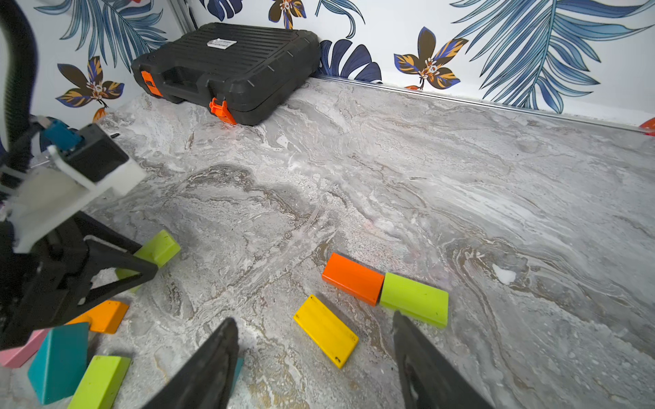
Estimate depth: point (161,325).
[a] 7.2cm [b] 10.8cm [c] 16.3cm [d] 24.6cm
d

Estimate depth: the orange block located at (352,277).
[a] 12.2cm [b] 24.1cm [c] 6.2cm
b

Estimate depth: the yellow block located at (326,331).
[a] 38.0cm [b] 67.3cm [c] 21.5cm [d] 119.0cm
c

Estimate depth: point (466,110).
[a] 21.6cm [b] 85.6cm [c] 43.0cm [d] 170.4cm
c

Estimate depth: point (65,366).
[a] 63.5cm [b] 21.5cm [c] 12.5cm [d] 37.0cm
b

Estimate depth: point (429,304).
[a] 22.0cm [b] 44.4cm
a

